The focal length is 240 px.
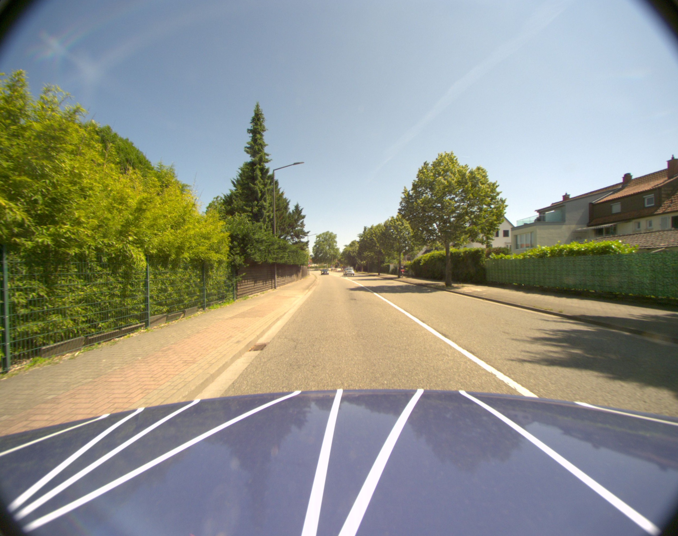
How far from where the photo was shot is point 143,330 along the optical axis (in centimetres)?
594

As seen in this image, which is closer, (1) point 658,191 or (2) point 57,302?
(2) point 57,302

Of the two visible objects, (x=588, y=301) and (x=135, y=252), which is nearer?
(x=135, y=252)

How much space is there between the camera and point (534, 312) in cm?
756

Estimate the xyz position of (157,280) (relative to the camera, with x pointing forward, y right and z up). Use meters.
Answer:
(6.56, -5.04, -0.26)

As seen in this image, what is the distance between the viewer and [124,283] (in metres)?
5.52

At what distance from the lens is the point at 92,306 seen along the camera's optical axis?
484 cm

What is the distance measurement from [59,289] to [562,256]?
653 inches

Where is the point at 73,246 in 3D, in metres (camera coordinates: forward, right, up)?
(4.39, -4.91, 0.45)

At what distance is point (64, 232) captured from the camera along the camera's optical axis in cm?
418

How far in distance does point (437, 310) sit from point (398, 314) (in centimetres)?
169

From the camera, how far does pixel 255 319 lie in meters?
7.64

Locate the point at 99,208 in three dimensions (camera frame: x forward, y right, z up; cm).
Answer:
(477, -482, 124)

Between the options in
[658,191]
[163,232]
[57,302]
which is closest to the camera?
[57,302]

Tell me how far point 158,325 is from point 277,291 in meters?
9.56

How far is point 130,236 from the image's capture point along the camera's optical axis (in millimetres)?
5486

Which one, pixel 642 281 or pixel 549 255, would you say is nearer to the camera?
pixel 642 281

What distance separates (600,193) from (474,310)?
1413 inches

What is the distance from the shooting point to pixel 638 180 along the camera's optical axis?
27726 millimetres

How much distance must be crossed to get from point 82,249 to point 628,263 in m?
15.4

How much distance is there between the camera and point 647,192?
79.0 feet

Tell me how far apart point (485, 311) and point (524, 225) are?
3111 centimetres

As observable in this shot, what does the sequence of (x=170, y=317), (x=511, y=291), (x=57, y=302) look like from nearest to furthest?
(x=57, y=302) → (x=170, y=317) → (x=511, y=291)
